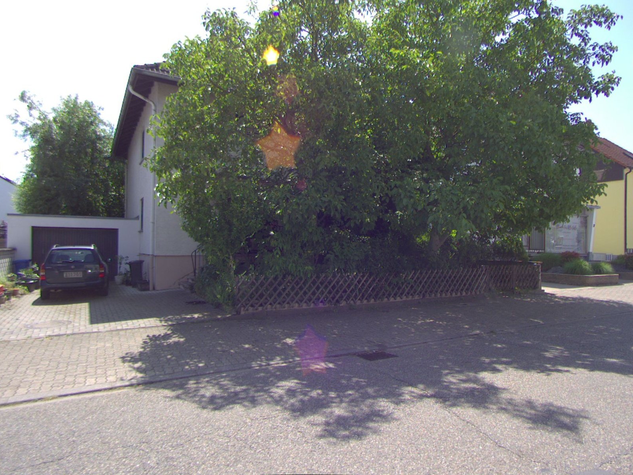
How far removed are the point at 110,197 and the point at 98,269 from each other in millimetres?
14249

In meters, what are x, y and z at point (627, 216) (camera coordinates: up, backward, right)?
(1.51, -29.68, 23.33)

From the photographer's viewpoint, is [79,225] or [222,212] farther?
[79,225]

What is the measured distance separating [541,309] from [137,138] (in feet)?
51.4

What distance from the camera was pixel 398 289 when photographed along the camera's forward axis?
10867mm

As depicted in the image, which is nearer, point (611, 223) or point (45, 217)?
point (45, 217)

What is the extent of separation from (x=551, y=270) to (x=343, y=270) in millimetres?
12046

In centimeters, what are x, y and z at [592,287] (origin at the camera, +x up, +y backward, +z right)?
(-177, -1428, 1001)

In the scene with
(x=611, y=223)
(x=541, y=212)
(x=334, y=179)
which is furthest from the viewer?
(x=611, y=223)

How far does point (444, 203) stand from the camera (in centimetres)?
882

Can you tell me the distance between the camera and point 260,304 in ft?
28.0

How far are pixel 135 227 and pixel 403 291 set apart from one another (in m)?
11.7

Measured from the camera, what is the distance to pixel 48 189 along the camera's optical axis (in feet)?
62.1

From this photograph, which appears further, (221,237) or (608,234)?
(608,234)

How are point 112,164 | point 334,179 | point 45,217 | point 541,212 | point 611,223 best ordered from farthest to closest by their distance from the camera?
point 611,223 → point 112,164 → point 45,217 → point 541,212 → point 334,179

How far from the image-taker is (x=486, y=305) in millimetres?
9880

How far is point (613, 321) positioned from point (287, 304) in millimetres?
6982

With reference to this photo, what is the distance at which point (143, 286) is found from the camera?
11795 mm

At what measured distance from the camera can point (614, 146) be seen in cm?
3579

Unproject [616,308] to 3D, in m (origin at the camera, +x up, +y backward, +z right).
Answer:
(-1.77, -10.29, 7.83)

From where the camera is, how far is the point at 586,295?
40.6 ft

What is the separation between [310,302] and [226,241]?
237cm

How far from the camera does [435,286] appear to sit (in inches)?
449
